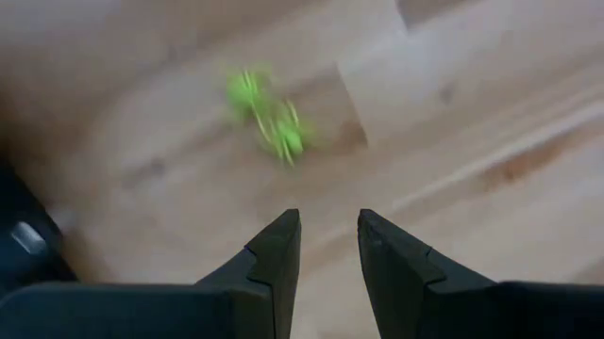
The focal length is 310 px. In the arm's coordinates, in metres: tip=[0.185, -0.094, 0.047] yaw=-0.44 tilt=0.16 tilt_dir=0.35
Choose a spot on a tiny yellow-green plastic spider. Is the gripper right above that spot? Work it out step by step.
Tiny yellow-green plastic spider: pixel (266, 117)
Going straight down, the gripper lands at: (309, 181)
Gap right in the image ~ -0.022 m
Gap up in the image ~ 0.035 m
Image right, in the arm's axes = (cos(yaw), sin(yaw)) = (cos(-0.44), sin(-0.44)) = (0.905, -0.426)
Image up, in the arm's axes = (-sin(yaw), cos(yaw)) = (0.426, 0.905)
Move = gap right * image right + gap up * image up = -0.022 * (0.905, -0.426) + 0.035 * (0.426, 0.905) = (-0.005, 0.041) m
Target = tip + move = (0.185, -0.094) + (-0.005, 0.041) = (0.180, -0.053) m
Distance to move = sqrt((-0.005)**2 + 0.041**2) = 0.041 m
Lined up (within 0.02 m)? 0.041 >= 0.02, so no
